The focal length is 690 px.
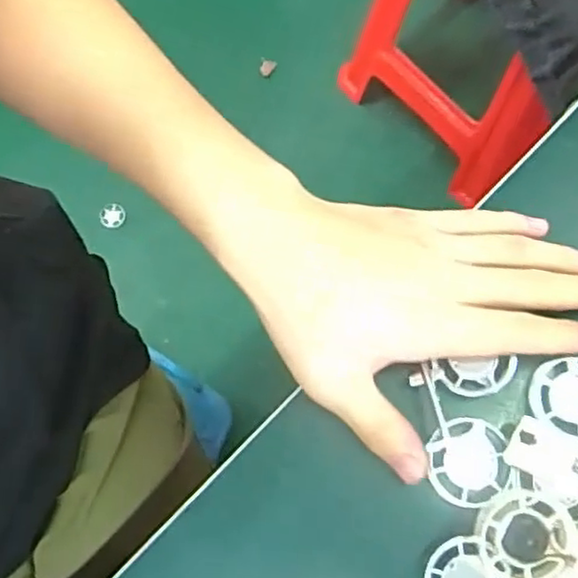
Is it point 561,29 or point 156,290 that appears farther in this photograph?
point 156,290

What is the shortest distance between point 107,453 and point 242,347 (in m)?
0.700

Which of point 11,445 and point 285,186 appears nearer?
point 285,186

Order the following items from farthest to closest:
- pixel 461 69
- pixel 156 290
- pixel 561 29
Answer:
pixel 461 69 → pixel 156 290 → pixel 561 29

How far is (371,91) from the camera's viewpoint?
122.4cm

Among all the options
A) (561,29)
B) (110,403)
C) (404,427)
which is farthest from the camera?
(561,29)

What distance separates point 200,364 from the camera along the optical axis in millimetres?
1129

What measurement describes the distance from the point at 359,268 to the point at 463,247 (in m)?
0.053

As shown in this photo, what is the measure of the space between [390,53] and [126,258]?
0.547 m

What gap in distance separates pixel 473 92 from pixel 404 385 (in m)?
1.087

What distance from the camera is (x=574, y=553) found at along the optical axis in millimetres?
287

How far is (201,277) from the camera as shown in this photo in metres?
1.169

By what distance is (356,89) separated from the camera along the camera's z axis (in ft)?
4.050

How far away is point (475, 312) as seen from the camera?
313 millimetres

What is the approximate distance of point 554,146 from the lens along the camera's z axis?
37.3cm

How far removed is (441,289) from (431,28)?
1159 mm

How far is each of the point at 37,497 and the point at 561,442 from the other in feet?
0.930

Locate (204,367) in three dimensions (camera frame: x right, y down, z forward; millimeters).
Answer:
(-137, 129, 1126)

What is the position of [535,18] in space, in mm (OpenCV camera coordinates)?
(241, -265, 683)

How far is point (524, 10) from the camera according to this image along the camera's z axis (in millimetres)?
696

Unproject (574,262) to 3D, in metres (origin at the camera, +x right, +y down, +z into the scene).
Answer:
(0.138, -0.013, 0.335)

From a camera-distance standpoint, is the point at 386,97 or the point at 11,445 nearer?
the point at 11,445

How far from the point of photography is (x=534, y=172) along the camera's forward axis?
37.2 cm
